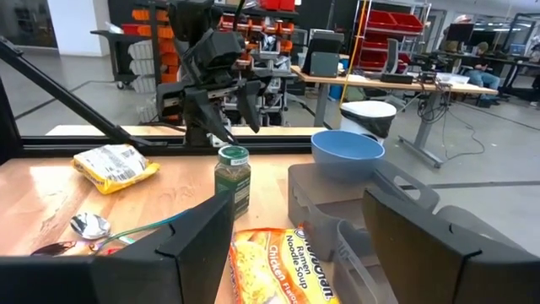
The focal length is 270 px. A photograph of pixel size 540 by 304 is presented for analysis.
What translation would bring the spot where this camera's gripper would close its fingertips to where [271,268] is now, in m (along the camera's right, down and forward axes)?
(-0.011, 0.110, 0.193)

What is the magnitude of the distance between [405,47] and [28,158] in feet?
18.129

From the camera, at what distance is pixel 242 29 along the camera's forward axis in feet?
6.723

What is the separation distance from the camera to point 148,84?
2538mm

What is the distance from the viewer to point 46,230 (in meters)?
0.370

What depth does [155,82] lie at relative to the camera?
2485 mm

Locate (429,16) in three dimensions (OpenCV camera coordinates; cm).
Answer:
(283.1, -246.1, 483.7)

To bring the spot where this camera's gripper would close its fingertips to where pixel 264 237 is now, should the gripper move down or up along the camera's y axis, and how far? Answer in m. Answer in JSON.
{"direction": "down", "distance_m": 0.086}

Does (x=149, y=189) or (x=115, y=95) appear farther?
(x=115, y=95)

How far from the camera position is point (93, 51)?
4765 millimetres

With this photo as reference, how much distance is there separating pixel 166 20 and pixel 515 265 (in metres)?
2.612

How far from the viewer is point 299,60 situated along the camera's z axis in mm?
2435

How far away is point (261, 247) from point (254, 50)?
199.1 cm

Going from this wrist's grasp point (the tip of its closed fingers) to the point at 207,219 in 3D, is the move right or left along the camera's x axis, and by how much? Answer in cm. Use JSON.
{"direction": "left", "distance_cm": 2.9}

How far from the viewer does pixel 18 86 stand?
3537mm

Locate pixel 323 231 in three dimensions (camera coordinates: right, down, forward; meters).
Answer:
(0.065, 0.097, 0.337)

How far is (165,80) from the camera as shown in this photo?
249.8 cm

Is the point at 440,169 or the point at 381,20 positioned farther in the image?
the point at 381,20

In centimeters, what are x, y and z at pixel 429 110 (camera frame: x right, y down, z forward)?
(153.6, -42.2, 263.4)

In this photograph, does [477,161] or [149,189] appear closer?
[149,189]

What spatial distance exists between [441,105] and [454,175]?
664mm

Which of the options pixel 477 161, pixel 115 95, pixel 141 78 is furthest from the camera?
pixel 115 95

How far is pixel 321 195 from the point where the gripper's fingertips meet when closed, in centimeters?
38.7

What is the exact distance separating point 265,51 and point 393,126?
226.6 centimetres

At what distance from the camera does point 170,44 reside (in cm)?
235.9

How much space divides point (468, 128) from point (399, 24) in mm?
2087

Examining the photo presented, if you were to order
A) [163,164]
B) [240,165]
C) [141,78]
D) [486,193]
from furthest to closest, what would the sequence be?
[141,78], [486,193], [163,164], [240,165]
